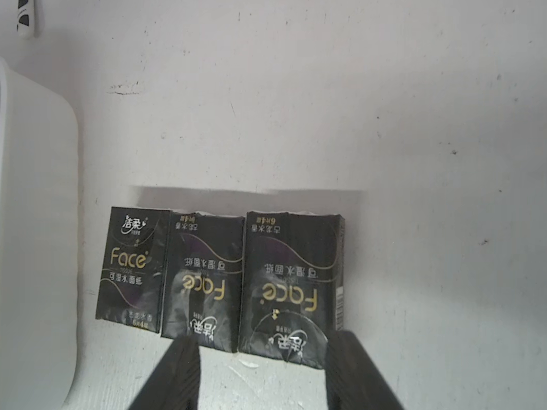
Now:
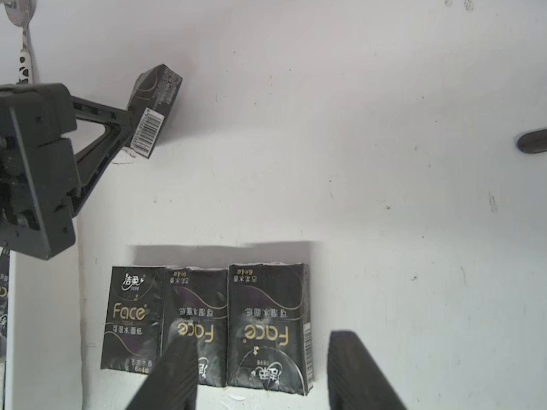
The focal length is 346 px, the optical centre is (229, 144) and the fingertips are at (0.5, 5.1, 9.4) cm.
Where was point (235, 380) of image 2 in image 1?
[248, 346]
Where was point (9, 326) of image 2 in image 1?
out of view
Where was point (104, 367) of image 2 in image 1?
[100, 317]
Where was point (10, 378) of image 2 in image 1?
out of view
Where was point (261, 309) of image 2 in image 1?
[284, 266]
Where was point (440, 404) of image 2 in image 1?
[508, 397]
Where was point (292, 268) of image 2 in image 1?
[325, 219]
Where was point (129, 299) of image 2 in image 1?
[129, 244]
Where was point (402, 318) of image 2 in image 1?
[466, 291]
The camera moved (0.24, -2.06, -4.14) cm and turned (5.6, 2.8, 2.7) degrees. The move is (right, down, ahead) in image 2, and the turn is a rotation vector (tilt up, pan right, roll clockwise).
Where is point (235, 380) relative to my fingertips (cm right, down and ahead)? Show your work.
Same point in image 1: (248, 346)
Lens distortion: small, but non-square pixels can throw off triangulation
Depth ≈ 19.0 cm
Right of the camera ≈ 0.3 cm
Down from the camera ≈ 12.1 cm
Offset = (right, down, depth) - fingertips = (0.3, 12.1, 19.0) - (0.5, 5.1, 9.4) = (-0.2, 7.0, 9.6) cm
Between the fingers? no
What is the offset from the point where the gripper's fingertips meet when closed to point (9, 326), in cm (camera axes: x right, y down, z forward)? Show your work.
Same point in image 1: out of view, so can't triangulate
Depth ≈ 21.1 cm
Right of the camera ≈ -13.5 cm
Down from the camera ≈ 10.4 cm
Offset = (right, down, depth) - fingertips = (-13.5, 10.4, 21.1) - (0.5, 5.1, 9.4) = (-14.0, 5.3, 11.7) cm
Between the fingers? no
